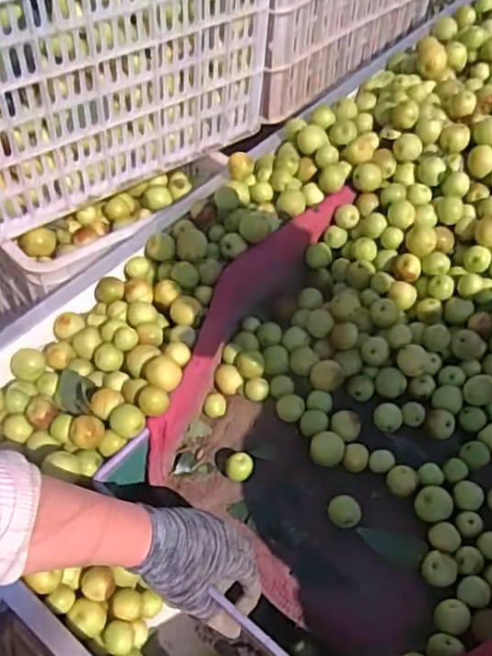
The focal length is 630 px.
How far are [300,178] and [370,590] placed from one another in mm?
525

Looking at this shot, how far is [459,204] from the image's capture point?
0.830m

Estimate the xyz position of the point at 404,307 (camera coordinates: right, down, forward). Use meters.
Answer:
(0.197, -0.020, 0.793)

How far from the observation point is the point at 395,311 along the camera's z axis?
76.9 cm

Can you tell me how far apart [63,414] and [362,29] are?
2.893 feet

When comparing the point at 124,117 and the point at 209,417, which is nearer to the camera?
the point at 209,417

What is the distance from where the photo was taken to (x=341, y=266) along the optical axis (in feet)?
2.752

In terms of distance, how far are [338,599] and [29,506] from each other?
342 millimetres

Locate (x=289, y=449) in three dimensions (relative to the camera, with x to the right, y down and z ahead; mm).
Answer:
(50, 141, 704)

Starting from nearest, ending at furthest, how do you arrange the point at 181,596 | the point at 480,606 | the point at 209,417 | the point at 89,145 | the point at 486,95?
the point at 181,596 → the point at 480,606 → the point at 209,417 → the point at 89,145 → the point at 486,95

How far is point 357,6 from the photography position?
3.719ft

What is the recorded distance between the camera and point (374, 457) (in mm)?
677

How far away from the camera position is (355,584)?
0.609 meters

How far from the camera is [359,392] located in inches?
28.89

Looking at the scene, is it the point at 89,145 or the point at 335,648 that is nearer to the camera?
the point at 335,648

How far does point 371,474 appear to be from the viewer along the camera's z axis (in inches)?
26.48

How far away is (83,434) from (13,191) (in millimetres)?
325

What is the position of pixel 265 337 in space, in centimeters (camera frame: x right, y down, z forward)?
(2.4, 1.7, 78.3)

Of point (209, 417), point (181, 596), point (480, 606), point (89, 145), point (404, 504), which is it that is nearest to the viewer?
point (181, 596)

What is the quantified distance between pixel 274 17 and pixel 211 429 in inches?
23.74

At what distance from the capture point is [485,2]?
1.091 meters

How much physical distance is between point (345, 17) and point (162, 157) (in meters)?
0.449
